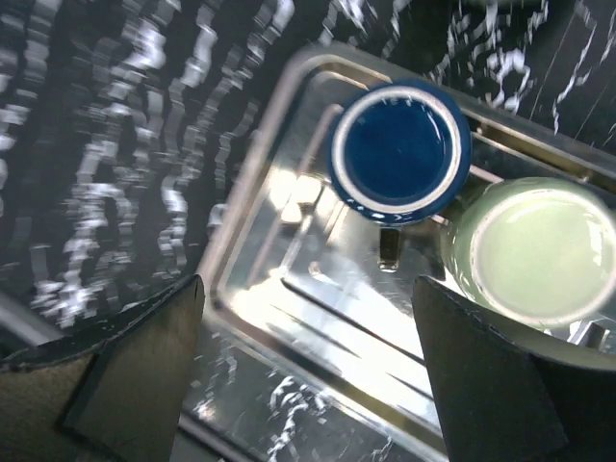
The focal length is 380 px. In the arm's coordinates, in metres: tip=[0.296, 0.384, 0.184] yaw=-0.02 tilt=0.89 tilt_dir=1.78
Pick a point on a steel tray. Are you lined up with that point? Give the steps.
Steel tray: at (298, 289)
Going straight down, the gripper lands at: (365, 256)
Offset right in the picture ≈ -0.057 m
Offset up in the picture ≈ -0.027 m
Picture right, in the arm's axes = (cos(yaw), sin(yaw)) = (cos(-0.02), sin(-0.02)) = (1.000, -0.020)
Picture up, in the arm's axes = (-sin(yaw), cos(yaw)) = (0.020, 1.000)
Move = offset right × picture right + offset up × picture up = -0.057 × (1.000, -0.020) + (-0.027) × (0.020, 1.000) = (-0.058, -0.026) m
Goal = tip + move = (0.296, 0.384) + (-0.058, -0.026) = (0.238, 0.358) m
Distance to move = √((-0.058)² + (-0.026)²) = 0.064 m
Lined up (within 0.02 m)? 0.064 ≥ 0.02, so no
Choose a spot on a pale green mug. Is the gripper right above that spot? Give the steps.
Pale green mug: at (529, 247)
Going straight down, the gripper lands at: (365, 256)
Offset right in the picture ≈ 0.097 m
Offset up in the picture ≈ 0.012 m
Picture right, in the arm's axes = (cos(yaw), sin(yaw)) = (cos(-0.02), sin(-0.02)) = (1.000, -0.020)
Picture up, in the arm's axes = (-sin(yaw), cos(yaw)) = (0.020, 1.000)
Move = offset right × picture right + offset up × picture up = 0.097 × (1.000, -0.020) + 0.012 × (0.020, 1.000) = (0.097, 0.010) m
Goal = tip + move = (0.296, 0.384) + (0.097, 0.010) = (0.393, 0.394) m
Distance to move = √(0.097² + 0.010²) = 0.098 m
Lined up (within 0.02 m)? 0.098 ≥ 0.02, so no
